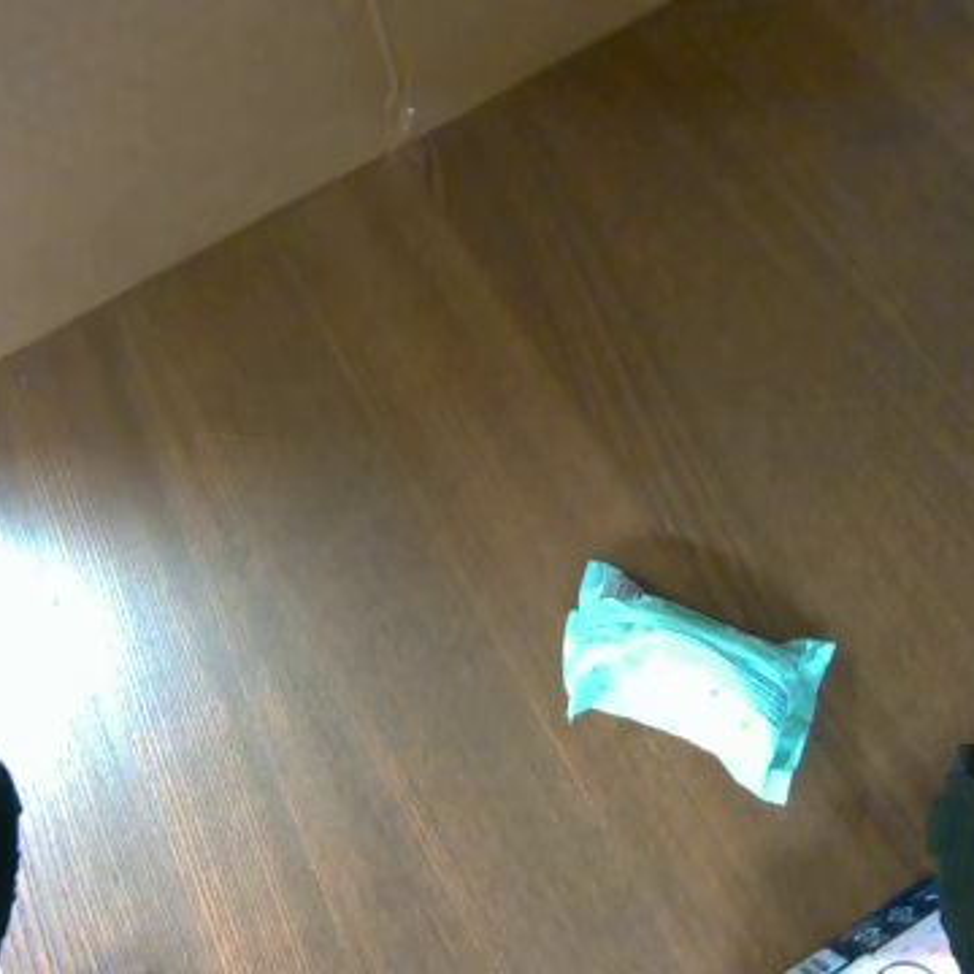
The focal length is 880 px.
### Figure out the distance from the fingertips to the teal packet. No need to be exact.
About 31 cm.

